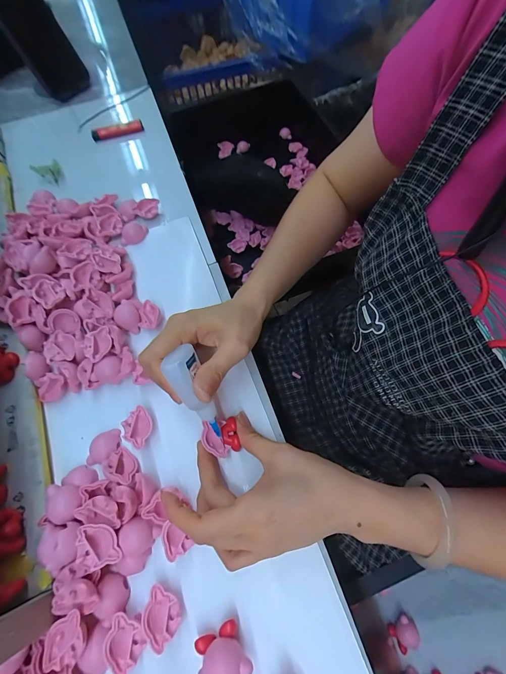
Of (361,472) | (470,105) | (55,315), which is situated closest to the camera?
(470,105)

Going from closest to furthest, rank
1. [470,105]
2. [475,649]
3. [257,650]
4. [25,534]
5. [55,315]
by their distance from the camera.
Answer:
[470,105] < [257,650] < [25,534] < [55,315] < [475,649]

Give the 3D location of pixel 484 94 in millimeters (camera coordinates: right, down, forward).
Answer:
(141, -148, 184)

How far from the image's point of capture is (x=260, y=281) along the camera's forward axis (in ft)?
1.016

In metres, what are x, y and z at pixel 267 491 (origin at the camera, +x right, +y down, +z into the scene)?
(0.010, 0.112, 0.219)

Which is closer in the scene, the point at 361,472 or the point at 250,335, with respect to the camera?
the point at 250,335

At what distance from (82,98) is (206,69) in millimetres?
972

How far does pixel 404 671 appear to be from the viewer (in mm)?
403

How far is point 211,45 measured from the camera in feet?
5.210

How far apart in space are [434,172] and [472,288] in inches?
3.54

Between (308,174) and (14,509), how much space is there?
0.741m

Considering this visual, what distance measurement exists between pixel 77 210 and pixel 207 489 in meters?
0.380

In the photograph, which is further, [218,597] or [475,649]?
[475,649]

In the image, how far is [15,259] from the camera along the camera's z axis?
0.348 metres

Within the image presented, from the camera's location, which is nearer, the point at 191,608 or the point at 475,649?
the point at 191,608

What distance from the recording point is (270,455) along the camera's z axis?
0.252 meters

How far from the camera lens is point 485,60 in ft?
0.592

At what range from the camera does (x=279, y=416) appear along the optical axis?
386 millimetres

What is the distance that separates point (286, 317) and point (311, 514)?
12.47 inches

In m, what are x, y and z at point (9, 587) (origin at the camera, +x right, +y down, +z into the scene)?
(-0.185, 0.190, 0.229)

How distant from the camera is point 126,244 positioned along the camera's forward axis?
390 mm

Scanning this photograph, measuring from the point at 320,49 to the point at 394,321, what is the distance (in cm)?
133.1

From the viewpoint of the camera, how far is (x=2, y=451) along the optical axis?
28.1cm
